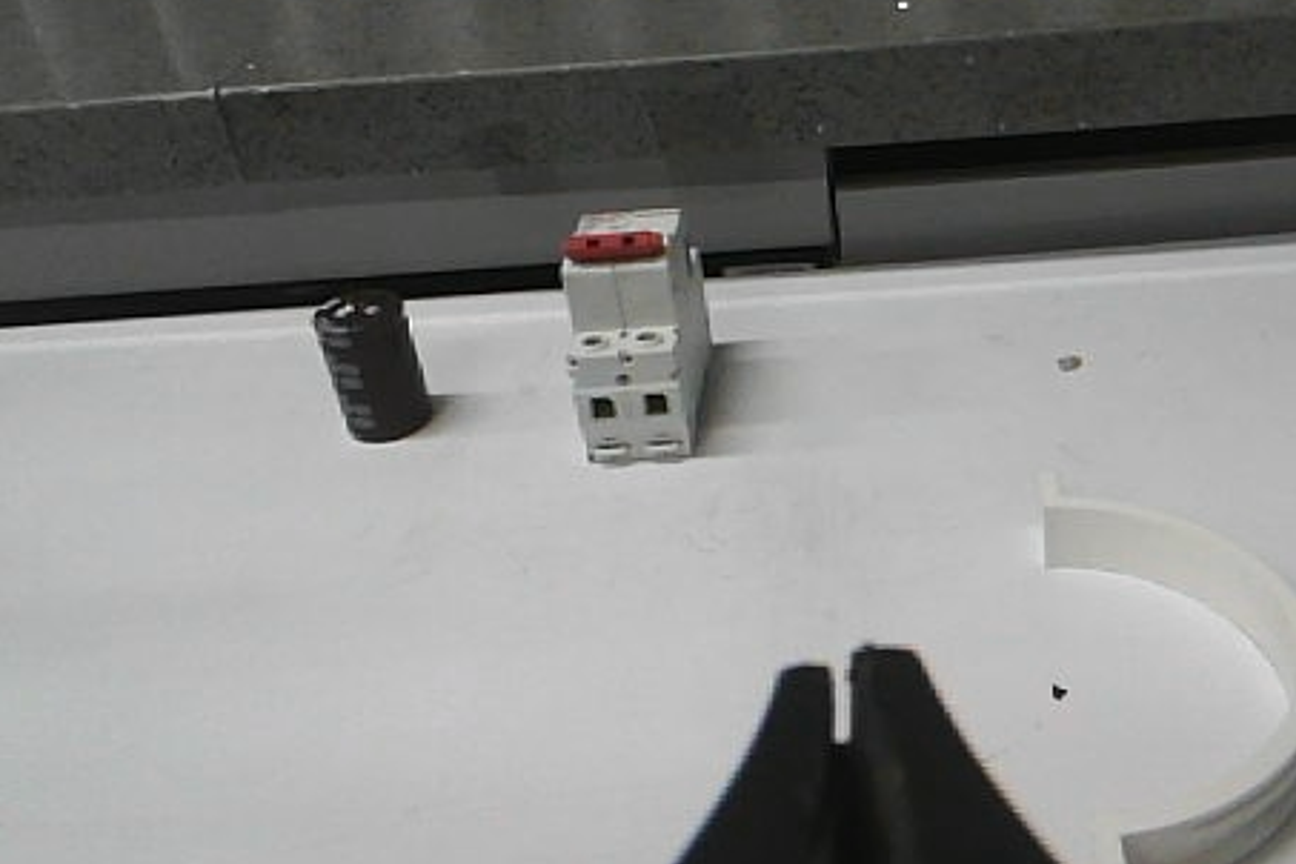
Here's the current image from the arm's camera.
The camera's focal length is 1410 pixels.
Should the camera pan left to bring the black cylinder near (364, 330) to the centre of the shot?
=> Yes.
Suppose the white breaker gets towed away from the black cylinder near (364, 330). Which side of the white breaker is at the front, left or right?
=> Right.
